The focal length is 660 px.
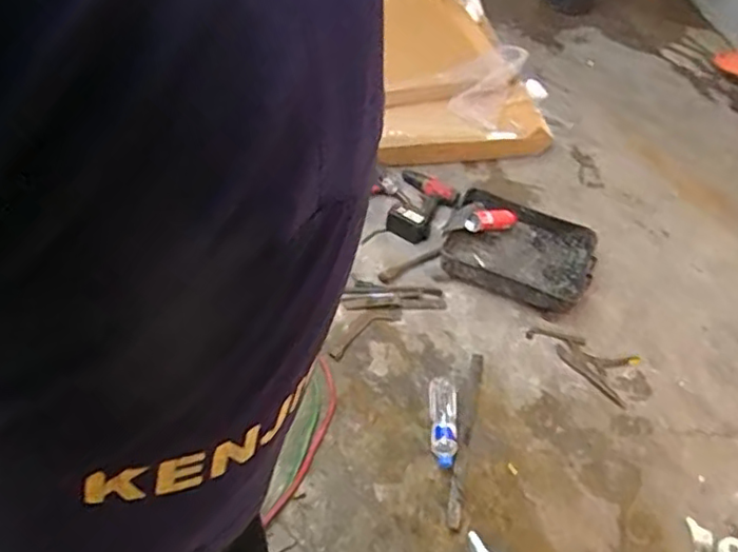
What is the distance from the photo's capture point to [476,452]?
152.0cm

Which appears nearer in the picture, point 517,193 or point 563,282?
point 563,282

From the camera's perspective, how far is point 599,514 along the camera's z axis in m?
1.44

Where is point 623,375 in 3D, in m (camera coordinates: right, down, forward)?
(0.634, 0.248, 1.652)

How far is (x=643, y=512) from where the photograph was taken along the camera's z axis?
1439 mm

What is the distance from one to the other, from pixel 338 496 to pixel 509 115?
4.479 feet

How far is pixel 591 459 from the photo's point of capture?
1513 millimetres

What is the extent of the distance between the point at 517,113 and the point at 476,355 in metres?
0.92

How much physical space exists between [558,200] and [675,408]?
710mm

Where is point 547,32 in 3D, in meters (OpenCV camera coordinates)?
(0.697, -0.952, 2.584)

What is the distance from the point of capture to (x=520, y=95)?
7.229ft

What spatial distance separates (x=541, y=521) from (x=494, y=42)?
161.4cm

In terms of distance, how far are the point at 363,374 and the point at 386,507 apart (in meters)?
0.32

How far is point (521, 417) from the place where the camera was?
1.58 m

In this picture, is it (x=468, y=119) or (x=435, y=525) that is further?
(x=468, y=119)

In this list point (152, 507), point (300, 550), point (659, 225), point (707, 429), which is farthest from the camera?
point (659, 225)

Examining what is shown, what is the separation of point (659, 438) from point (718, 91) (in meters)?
1.50

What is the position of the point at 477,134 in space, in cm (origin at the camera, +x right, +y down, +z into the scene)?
(34.2, -44.9, 210.0)

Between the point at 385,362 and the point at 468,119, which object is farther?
the point at 468,119

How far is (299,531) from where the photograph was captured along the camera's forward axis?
1.36 meters

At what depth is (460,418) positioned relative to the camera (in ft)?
5.15

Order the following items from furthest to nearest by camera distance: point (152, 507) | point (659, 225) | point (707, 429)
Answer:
point (659, 225)
point (707, 429)
point (152, 507)

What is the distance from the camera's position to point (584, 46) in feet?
8.24
